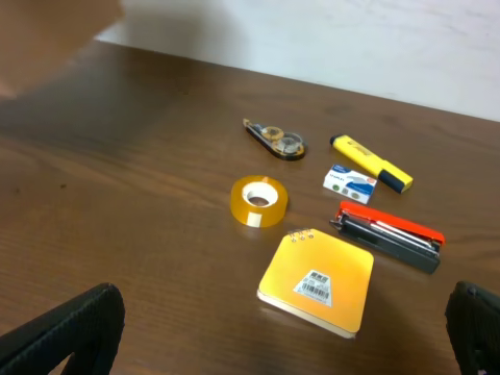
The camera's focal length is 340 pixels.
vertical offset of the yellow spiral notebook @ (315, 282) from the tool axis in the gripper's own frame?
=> down by 10.9cm
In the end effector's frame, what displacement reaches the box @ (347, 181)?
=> right by 7.1cm; down by 7.7cm; forward by 26.5cm
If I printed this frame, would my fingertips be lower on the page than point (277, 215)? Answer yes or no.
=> yes
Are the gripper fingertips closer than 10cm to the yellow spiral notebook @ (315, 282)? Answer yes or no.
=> no
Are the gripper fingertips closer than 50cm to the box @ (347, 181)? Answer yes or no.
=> yes
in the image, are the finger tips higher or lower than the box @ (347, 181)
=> lower
